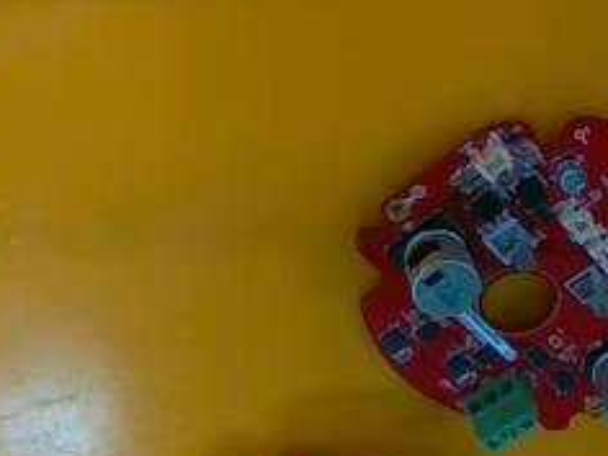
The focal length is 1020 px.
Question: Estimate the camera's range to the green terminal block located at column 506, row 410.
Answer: 0.263 metres from the camera.

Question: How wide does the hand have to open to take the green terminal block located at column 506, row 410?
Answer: Maybe 0.017 metres.

